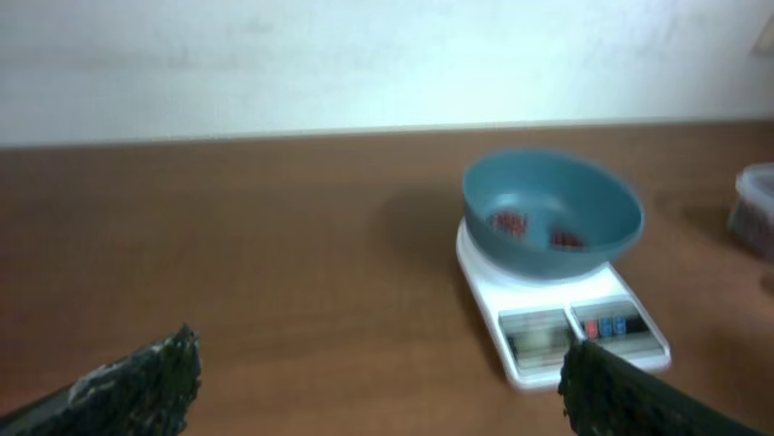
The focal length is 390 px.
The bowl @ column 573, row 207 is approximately 16.5 cm in width.
